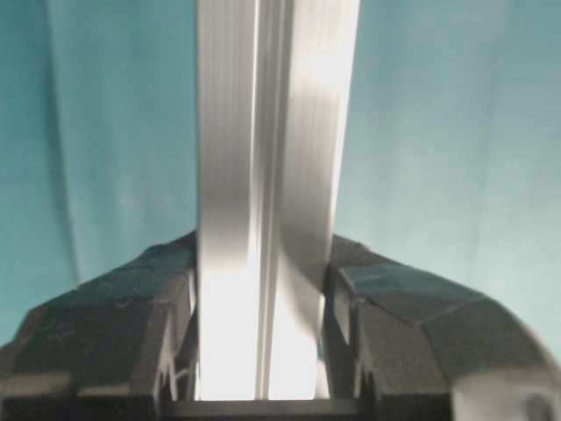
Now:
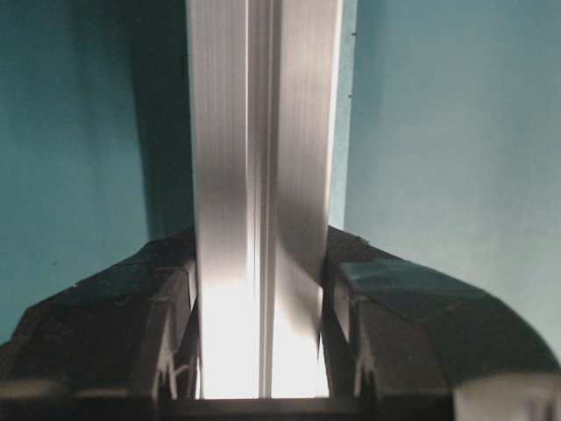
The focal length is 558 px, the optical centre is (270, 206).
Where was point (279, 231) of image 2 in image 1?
moved
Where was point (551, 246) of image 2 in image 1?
[412, 134]
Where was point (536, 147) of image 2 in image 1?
[401, 87]
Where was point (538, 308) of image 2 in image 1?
[408, 164]
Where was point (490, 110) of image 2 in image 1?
[381, 70]
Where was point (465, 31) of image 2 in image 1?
[369, 36]
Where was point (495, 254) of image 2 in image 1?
[388, 138]
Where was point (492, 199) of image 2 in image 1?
[385, 111]
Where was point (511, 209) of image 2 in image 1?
[393, 116]
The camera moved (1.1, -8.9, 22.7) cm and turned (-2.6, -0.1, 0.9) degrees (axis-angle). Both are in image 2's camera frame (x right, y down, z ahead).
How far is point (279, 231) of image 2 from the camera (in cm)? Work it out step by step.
Same point in image 1: it moved, so can't triangulate
Depth by eye ≈ 11.7 cm
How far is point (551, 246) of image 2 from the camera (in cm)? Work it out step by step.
Same point in image 1: (412, 134)
Lens distortion: small
With the camera's turn undone = (412, 134) rotated by (2.6, 0.1, -0.9) degrees = (413, 106)
Parallax in y = 106 − 246 = -140 px
Pixels from centre = 106 − 206 = -100 px
Depth = (focal length × move down − pixels from centre × move ahead) / parallax = (558 × (-8.9) − (-100) × 22.7) / (-140) = (-4966.2 − (-2270)) / (-140) = -2696.2 / (-140) = 19.3 cm
